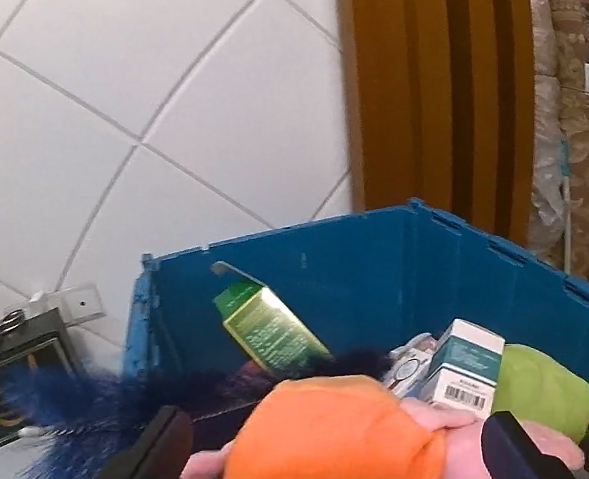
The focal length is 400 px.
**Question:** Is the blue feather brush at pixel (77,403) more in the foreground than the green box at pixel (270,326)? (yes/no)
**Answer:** Yes

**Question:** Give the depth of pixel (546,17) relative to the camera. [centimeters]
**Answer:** 80.5 cm

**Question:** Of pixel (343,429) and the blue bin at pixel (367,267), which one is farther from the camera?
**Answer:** The blue bin at pixel (367,267)

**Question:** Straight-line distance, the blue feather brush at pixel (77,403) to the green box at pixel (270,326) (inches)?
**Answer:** 8.1 in

